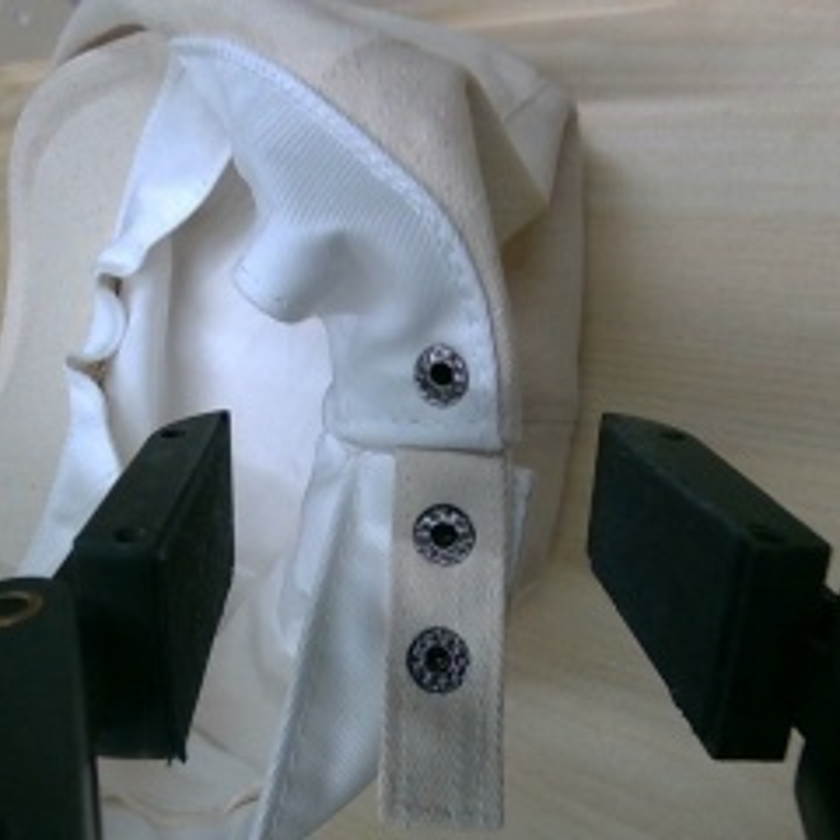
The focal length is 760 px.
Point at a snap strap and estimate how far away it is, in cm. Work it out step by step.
Pixel: (442, 652)
Endpoints: (390, 636), (502, 642)
Span in pixels = sqrt((502 - 390)**2 + (642 - 636)**2) = 112 px
Real span ~ 1.4 cm
Depth = focal length * real span / span in pixels = 760 * 1.4 / 112 = 9.5 cm
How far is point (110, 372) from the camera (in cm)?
24.9
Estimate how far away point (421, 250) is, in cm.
10.9
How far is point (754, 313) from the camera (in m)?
0.170
